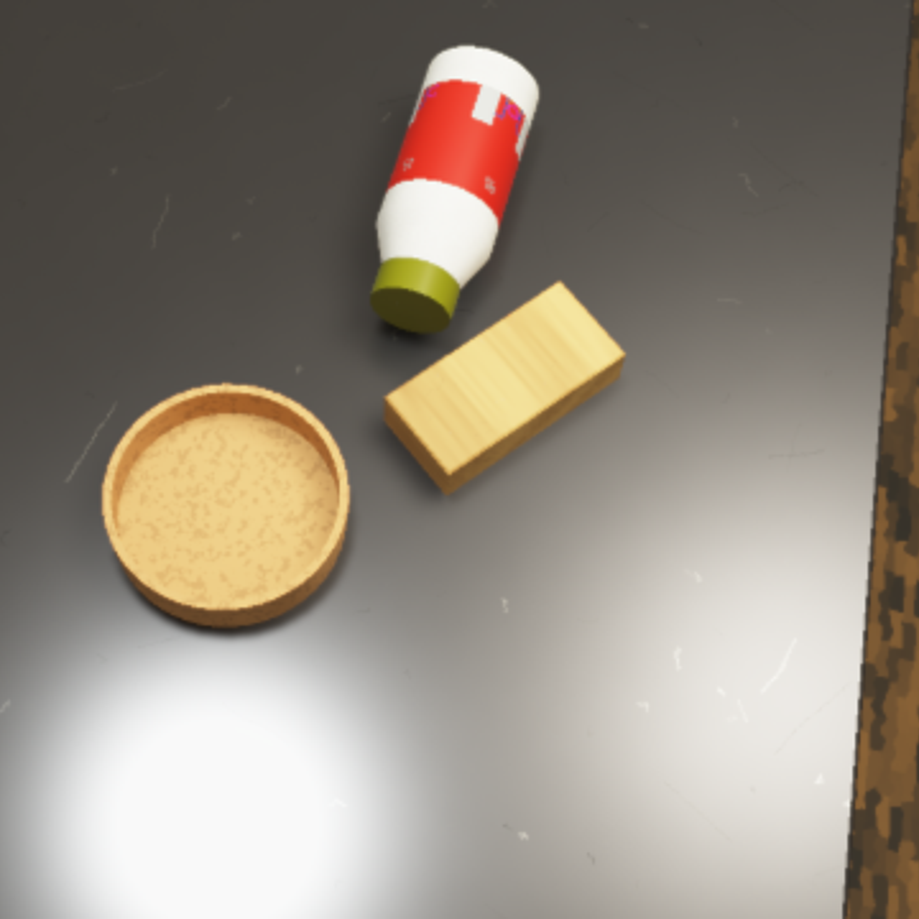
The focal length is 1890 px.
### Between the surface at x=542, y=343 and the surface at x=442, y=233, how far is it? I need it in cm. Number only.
5.2

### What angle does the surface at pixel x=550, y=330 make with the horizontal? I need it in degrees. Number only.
0

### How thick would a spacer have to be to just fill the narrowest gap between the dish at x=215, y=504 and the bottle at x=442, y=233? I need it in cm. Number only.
4.7

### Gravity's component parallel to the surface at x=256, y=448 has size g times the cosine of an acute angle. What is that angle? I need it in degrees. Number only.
90

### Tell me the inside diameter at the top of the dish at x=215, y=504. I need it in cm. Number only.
7.8

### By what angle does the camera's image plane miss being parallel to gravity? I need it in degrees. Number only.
65

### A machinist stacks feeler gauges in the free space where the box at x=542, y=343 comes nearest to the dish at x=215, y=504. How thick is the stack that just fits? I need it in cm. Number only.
2.4

